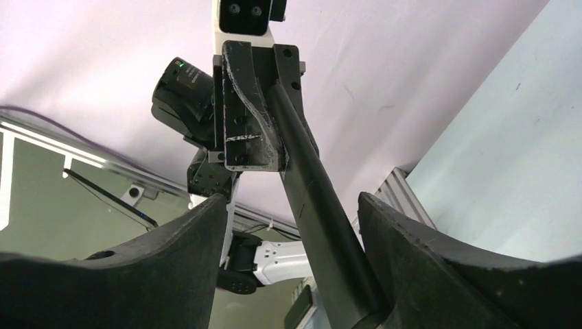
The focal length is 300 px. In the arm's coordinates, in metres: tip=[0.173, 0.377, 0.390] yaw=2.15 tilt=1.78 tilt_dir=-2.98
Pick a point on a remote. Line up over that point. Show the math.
Remote: at (316, 205)
Spot straight below the gripper: (295, 201)
Offset right in the image ≈ 0.012 m
Offset up in the image ≈ -0.017 m
Image right, in the arm's axes = (cos(yaw), sin(yaw)) = (cos(2.15), sin(2.15)) = (-0.547, 0.837)
Image up, in the arm's axes = (-sin(yaw), cos(yaw)) = (-0.837, -0.547)
Move = offset right * image right + offset up * image up = 0.012 * (-0.547, 0.837) + (-0.017) * (-0.837, -0.547) = (0.008, 0.019) m
New position = tip + move = (0.173, 0.377) + (0.008, 0.019) = (0.181, 0.396) m
Distance to move = sqrt(0.008^2 + 0.019^2) = 0.021 m
Already lined up (within 0.02 m)? 0.021 >= 0.02, so no
